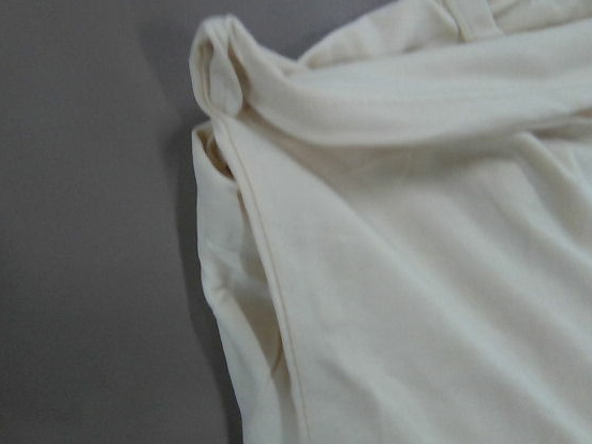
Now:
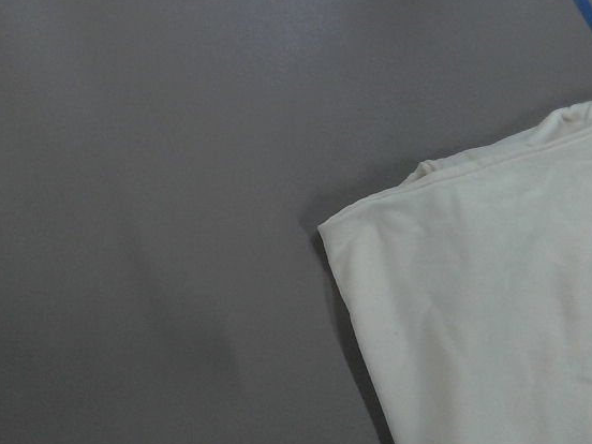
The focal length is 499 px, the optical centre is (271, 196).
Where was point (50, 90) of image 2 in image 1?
out of view
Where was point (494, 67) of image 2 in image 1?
out of view
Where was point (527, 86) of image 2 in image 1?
out of view
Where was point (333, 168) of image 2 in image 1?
out of view
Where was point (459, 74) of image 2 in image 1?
out of view
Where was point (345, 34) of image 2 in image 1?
out of view
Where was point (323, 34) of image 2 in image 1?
out of view
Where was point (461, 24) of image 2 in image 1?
out of view
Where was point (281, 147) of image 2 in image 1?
out of view
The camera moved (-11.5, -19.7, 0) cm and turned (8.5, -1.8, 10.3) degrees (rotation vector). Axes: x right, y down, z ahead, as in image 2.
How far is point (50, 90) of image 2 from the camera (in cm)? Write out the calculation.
Same point in image 1: out of view, so can't triangulate
Depth by eye: about 26.4 cm
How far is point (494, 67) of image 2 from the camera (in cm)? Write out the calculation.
Same point in image 1: out of view, so can't triangulate
Depth by eye: about 29.3 cm
